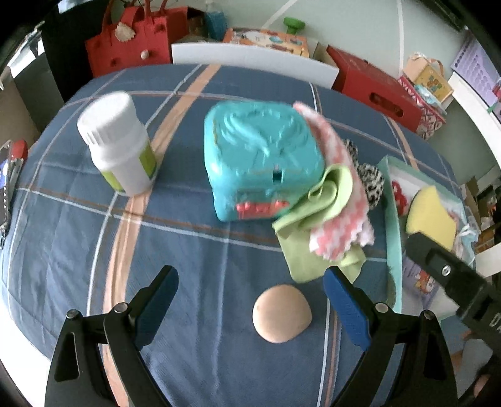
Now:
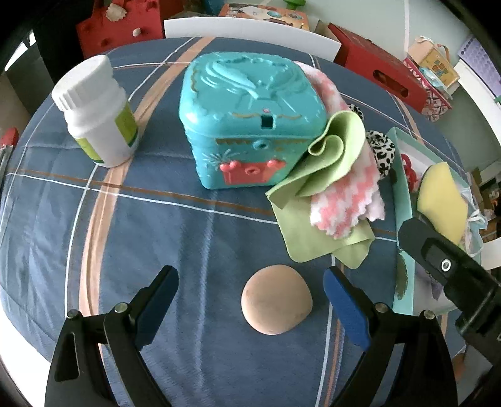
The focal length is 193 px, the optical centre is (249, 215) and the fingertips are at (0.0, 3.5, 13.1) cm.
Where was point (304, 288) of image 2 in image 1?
[305, 304]
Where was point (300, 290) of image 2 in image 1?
[301, 305]
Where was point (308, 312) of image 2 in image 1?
[308, 324]
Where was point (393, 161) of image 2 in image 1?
[383, 191]
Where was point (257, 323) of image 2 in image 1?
[266, 333]
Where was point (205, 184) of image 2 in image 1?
[221, 218]
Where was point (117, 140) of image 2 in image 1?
[139, 174]
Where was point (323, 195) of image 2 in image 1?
[321, 226]
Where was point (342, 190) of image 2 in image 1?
[336, 221]
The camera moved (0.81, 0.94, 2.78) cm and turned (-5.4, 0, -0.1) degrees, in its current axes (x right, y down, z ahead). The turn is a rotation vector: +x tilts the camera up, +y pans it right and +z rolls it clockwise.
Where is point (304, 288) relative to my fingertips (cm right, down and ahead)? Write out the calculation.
In image 1: (305, 304)
Lens distortion: too large to triangulate
Depth by eye ≈ 12.5 cm
Right of the camera ≈ 3.9 cm
Down from the camera ≈ 5.1 cm
From the fingertips = (right, down, depth) - fingertips = (3.9, 5.1, 12.5) - (0.0, 3.5, 13.1) = (3.9, 1.6, -0.6) cm
Between the fingers? maybe
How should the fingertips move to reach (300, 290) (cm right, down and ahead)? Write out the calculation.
In image 1: (301, 305)
Lens distortion: too large to triangulate
Depth by eye ≈ 12.2 cm
Right of the camera ≈ 3.5 cm
Down from the camera ≈ 5.2 cm
From the fingertips = (right, down, depth) - fingertips = (3.5, 5.2, 12.2) - (0.0, 3.5, 13.1) = (3.5, 1.7, -0.9) cm
Between the fingers? maybe
